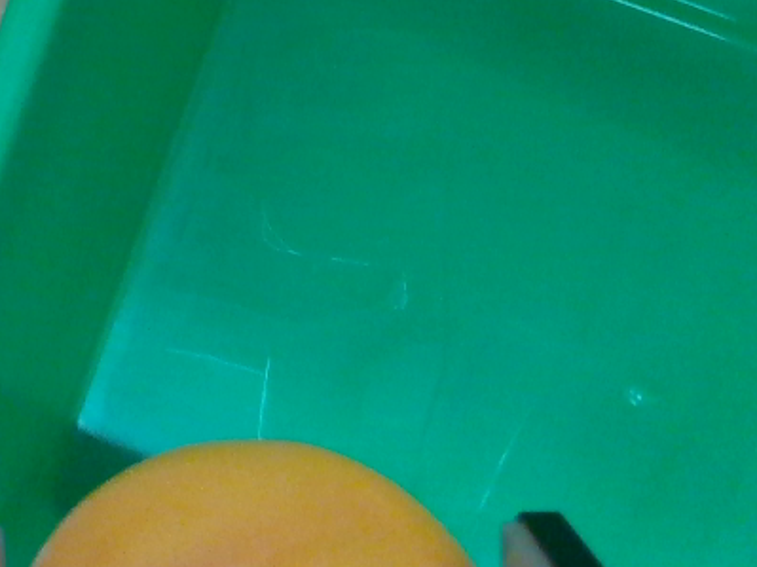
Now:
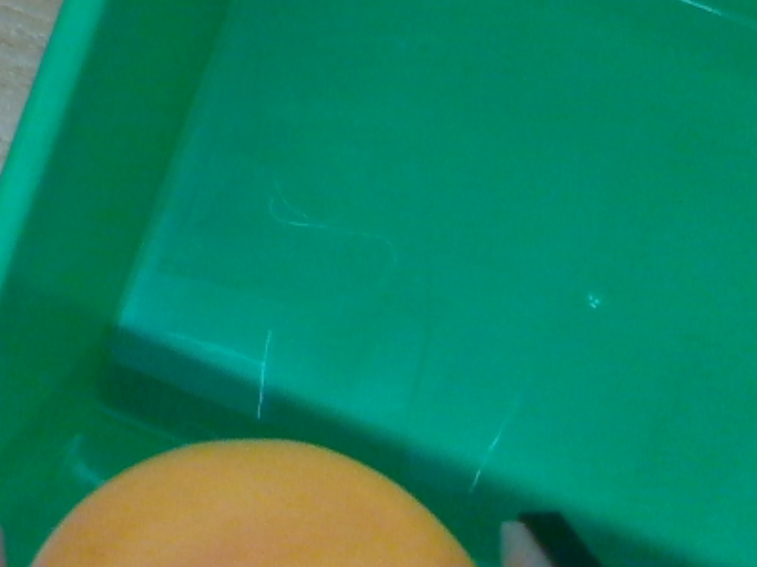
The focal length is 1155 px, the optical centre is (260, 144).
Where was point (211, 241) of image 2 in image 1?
[186, 327]
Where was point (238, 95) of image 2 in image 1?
[216, 156]
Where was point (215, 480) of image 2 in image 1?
moved
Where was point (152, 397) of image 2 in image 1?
hidden
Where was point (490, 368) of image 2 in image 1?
[514, 476]
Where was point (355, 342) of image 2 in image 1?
[356, 444]
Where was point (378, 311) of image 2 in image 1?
[382, 409]
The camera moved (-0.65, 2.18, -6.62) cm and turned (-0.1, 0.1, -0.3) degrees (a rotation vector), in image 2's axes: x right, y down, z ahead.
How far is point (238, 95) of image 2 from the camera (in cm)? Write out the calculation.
Same point in image 1: (216, 156)
Lens distortion: small
Corrected for the turn = (216, 156) rotated by (0.1, -0.1, 0.3) degrees = (214, 154)
Shift in y = 154 - 95 = 59 px
Pixels from centre = 154 - 144 = 10 px
Depth = (focal length * move down - pixels from centre * move ahead) / shift = (1155 * 2.18 - 10 * (-6.62)) / 59 = (2517.9 - (-66.2)) / 59 = 2584.1 / 59 = 43.8 cm
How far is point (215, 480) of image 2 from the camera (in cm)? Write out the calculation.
Same point in image 1: it moved, so can't triangulate
Estimated depth: about 14.4 cm
